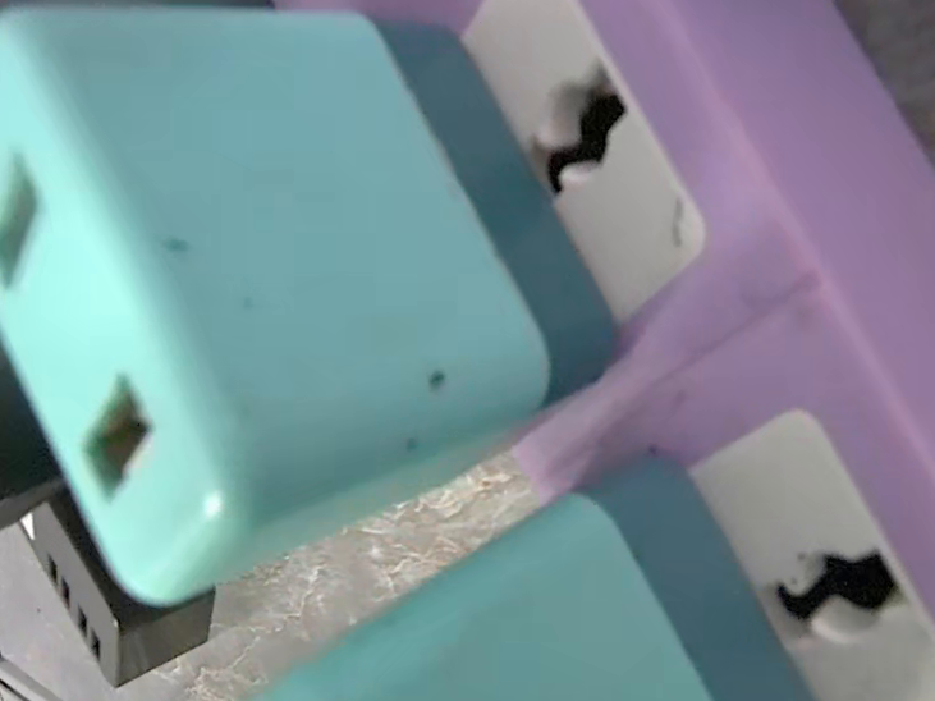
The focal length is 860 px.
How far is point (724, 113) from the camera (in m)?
0.073
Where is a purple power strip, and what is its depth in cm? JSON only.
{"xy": [840, 307], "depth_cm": 7.1}
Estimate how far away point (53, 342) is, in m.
0.065
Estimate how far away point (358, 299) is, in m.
0.065
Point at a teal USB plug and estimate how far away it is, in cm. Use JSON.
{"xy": [278, 381], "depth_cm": 5.9}
